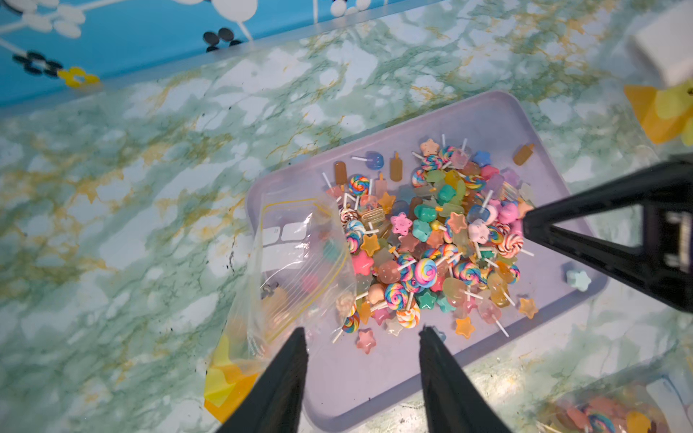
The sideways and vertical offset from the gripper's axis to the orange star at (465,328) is 12.1 centimetres right and 15.3 centimetres down.
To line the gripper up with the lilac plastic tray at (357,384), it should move 0.1 centimetres left and 19.3 centimetres down.
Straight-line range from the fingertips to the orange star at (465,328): 23.1 centimetres.
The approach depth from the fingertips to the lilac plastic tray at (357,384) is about 8.9 centimetres.
